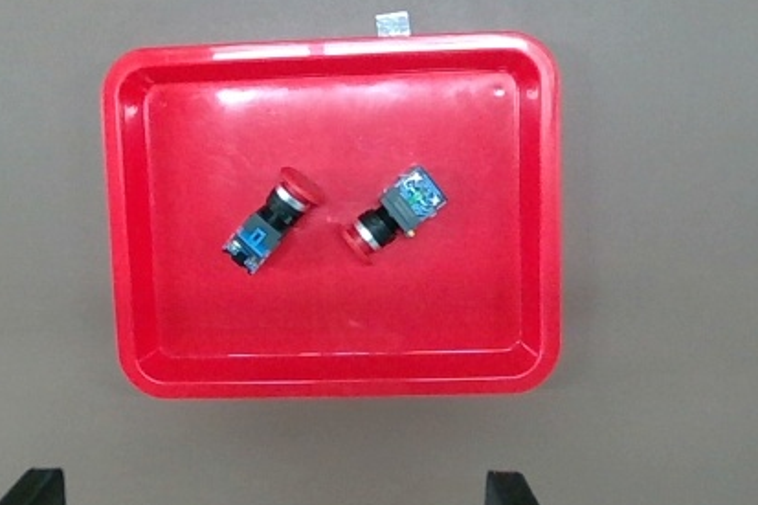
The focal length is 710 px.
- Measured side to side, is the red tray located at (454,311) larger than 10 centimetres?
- Yes.
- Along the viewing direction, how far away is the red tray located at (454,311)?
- About 55.2 centimetres.
